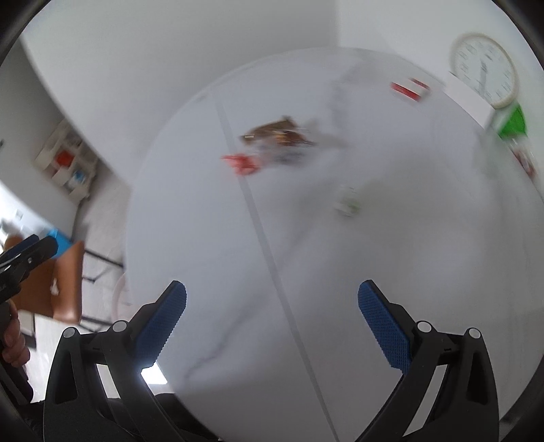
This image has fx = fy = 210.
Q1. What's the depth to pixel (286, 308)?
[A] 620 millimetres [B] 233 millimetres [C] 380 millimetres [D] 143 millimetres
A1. [B]

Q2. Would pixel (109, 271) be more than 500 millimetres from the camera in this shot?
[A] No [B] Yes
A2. [B]

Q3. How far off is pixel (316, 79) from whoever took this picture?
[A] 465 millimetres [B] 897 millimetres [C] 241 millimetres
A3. [A]

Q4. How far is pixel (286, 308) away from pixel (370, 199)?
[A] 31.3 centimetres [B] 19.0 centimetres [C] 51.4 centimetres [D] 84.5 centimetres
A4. [B]

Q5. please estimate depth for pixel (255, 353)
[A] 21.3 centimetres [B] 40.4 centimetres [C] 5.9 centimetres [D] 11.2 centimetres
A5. [A]

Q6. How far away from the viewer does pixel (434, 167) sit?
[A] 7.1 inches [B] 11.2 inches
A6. [B]

